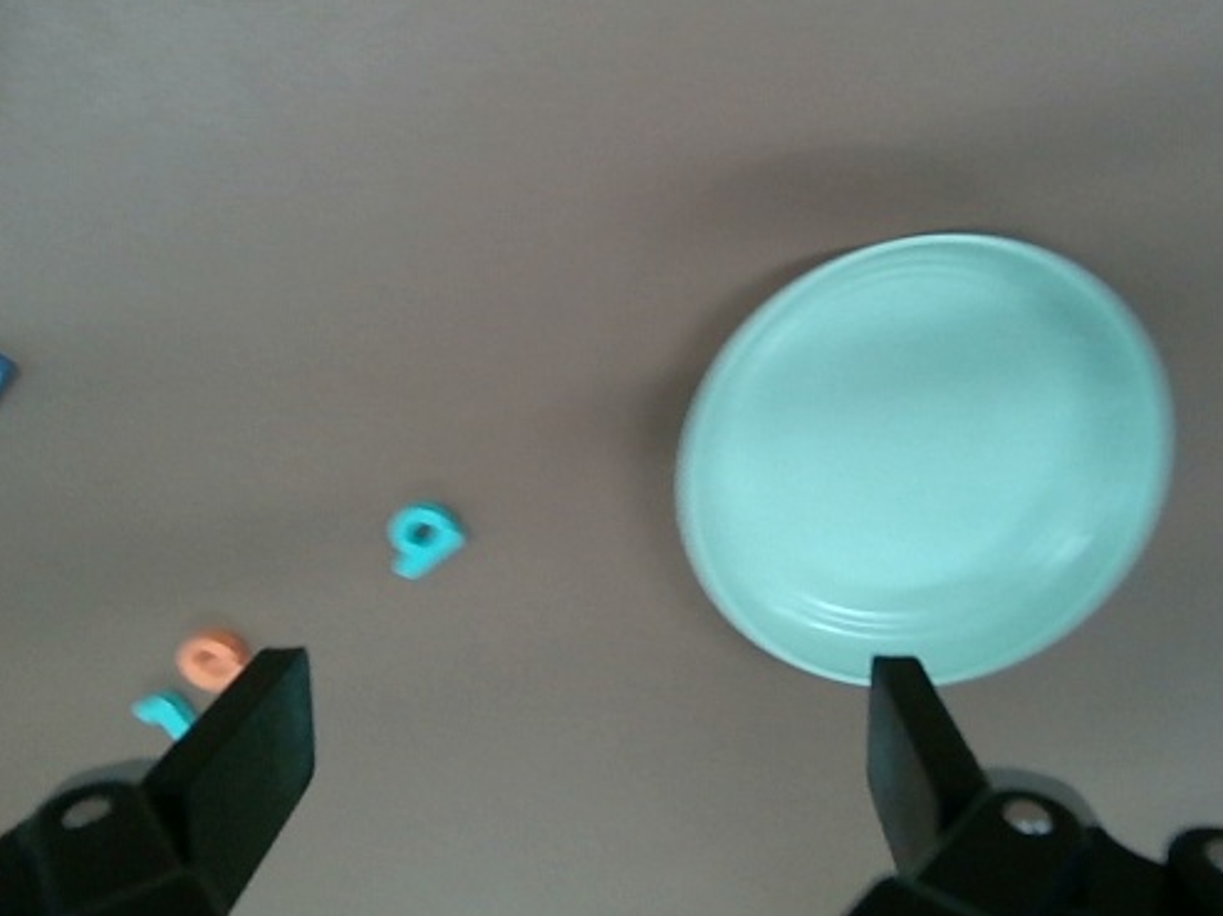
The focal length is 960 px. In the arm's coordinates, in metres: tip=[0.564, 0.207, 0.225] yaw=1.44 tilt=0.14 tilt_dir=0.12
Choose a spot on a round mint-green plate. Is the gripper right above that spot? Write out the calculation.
Round mint-green plate: pixel (929, 446)
Spot straight below the gripper: (608, 332)
Error right in the picture ≈ 0.134 m
Error up in the picture ≈ -0.052 m
Picture right, in the arm's axes = (cos(yaw), sin(yaw)) = (cos(1.44), sin(1.44)) = (0.130, 0.991)
Picture up, in the arm's axes = (-sin(yaw), cos(yaw)) = (-0.991, 0.130)
Move = error right · picture right + error up · picture up = 0.134 · (0.130, 0.991) + (-0.052) · (-0.991, 0.130) = (0.069, 0.126) m
New position = tip + move = (0.564, 0.207) + (0.069, 0.126) = (0.633, 0.333) m
Distance to move = √(0.069² + 0.126²) = 0.144 m
Lined up (within 0.02 m)? 0.144 ≥ 0.02, so no
